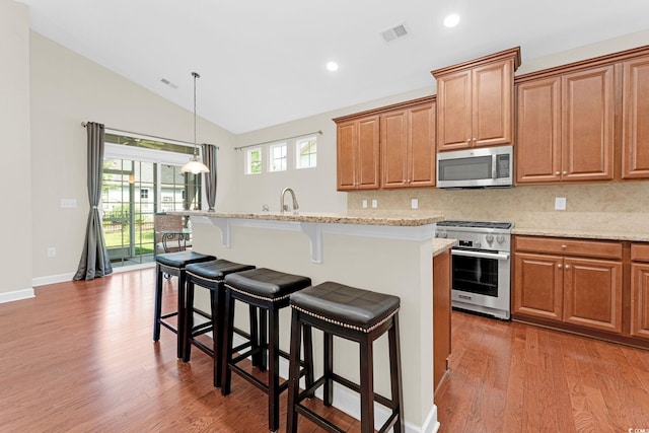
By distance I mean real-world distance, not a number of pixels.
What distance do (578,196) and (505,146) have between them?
36.1 inches

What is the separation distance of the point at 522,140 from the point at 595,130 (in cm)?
55

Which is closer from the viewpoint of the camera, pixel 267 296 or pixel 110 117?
pixel 267 296

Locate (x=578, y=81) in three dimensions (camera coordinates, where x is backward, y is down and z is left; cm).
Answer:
(-269, -124, -234)

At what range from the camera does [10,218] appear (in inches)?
143

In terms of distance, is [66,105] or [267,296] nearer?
[267,296]

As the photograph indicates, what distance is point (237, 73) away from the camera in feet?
14.5

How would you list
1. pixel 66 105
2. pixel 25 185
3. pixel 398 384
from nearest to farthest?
1. pixel 398 384
2. pixel 25 185
3. pixel 66 105

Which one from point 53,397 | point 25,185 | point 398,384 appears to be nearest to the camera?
point 398,384

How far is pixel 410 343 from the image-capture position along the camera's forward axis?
146 centimetres

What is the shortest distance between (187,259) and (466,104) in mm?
3173

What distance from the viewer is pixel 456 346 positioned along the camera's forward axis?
248 centimetres

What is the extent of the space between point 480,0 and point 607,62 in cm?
124

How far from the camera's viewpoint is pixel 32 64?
13.6ft

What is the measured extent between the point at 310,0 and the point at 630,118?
310 cm

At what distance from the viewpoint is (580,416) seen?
164 cm

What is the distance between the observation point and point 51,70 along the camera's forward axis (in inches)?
169

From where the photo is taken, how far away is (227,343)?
1845mm

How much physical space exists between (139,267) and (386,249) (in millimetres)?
5387

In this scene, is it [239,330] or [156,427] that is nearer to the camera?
[156,427]

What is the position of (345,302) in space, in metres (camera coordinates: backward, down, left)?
(-1.34, 0.39, -0.10)

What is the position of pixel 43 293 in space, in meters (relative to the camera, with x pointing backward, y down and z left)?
(-3.87, 1.02, 3.73)

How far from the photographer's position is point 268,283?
1673mm
